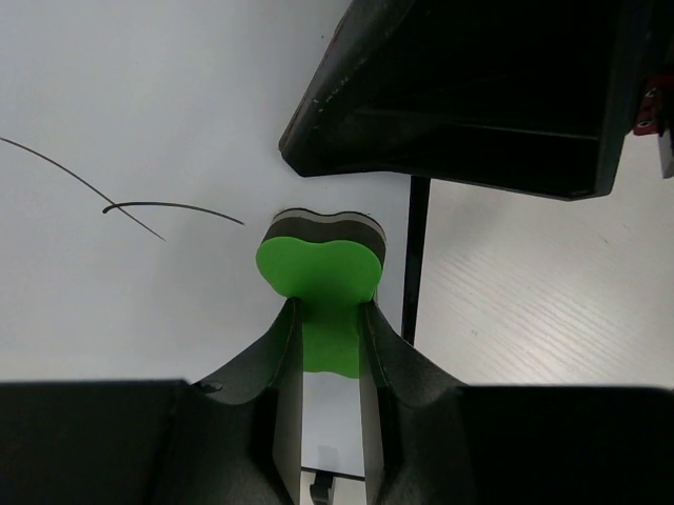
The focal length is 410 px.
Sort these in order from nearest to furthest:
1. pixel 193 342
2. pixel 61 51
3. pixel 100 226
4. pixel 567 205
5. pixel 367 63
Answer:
pixel 367 63, pixel 61 51, pixel 100 226, pixel 193 342, pixel 567 205

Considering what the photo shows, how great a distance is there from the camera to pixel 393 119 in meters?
0.086

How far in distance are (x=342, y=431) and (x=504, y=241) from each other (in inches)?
6.70

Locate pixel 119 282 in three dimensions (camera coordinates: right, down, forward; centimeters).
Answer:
(-9.1, 1.0, 17.0)

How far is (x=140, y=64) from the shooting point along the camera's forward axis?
11.3 centimetres

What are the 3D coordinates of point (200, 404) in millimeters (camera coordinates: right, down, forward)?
(-11, 12, 34)

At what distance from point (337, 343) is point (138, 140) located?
0.093 meters

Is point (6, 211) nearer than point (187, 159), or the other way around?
point (187, 159)

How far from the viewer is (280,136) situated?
0.117m

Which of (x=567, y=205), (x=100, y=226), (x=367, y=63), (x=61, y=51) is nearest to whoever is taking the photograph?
(x=367, y=63)

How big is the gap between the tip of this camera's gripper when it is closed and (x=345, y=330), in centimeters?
1.1

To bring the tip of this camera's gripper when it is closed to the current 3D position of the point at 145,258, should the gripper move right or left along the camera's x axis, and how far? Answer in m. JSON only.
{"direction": "left", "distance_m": 0.073}

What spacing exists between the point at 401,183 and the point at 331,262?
0.105 feet

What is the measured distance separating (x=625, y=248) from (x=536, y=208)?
0.063m

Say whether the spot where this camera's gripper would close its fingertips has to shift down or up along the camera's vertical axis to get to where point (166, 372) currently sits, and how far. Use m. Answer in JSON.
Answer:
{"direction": "down", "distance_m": 0.040}

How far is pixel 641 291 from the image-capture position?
27.4cm

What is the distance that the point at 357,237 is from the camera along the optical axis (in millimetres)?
125

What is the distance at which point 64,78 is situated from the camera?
0.119m

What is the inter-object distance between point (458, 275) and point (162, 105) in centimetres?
22.8

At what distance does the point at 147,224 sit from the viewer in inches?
5.77

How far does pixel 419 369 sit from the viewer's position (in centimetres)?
8.3

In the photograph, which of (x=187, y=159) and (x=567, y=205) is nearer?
(x=187, y=159)

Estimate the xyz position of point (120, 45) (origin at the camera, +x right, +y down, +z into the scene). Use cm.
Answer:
(-5.9, -5.8, 11.1)

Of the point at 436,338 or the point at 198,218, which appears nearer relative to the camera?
the point at 198,218

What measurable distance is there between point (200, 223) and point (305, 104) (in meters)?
0.064

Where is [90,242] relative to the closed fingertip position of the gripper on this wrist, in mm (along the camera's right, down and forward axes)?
(-95, -24, 9)

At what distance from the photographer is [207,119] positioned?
118mm
